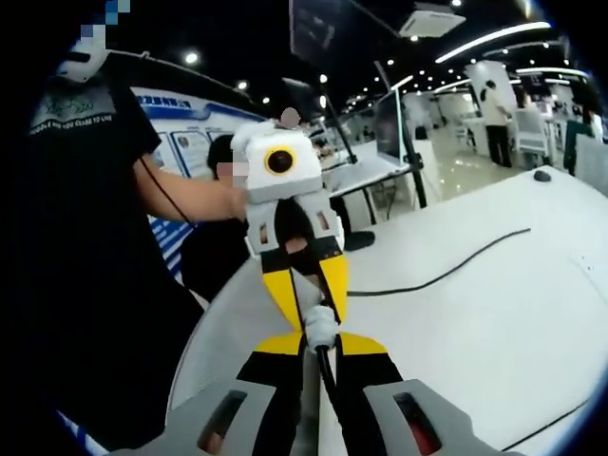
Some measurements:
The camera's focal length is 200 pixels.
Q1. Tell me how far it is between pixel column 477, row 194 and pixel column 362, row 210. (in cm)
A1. 130.1 cm.

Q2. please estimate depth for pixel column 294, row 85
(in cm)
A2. 101.7 cm.

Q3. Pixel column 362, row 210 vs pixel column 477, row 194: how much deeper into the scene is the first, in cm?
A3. 129.3 cm.

